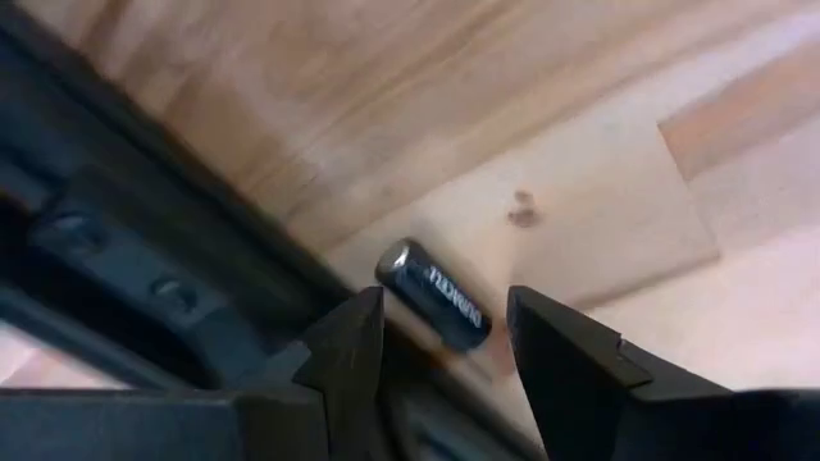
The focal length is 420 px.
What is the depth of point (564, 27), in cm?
7.5
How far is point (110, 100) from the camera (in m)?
0.092
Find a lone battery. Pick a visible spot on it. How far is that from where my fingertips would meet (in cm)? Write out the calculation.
Where the fingertips would meet: pixel (451, 307), depth ≈ 11.0 cm
Lone battery: pixel (433, 295), depth ≈ 11.1 cm
Forward = object depth - fingertip depth = 11.1 - 11.0 = 0.1 cm
Right of the fingertips ≈ -0.5 cm
Down from the fingertips ≈ -0.3 cm
Straight-line distance = √(forward² + right² + down²) = √(0.1² + (-0.5)² + (-0.3)²) = 0.6 cm
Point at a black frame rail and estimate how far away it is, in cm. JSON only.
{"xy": [141, 243], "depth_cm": 9.4}
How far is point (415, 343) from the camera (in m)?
0.132
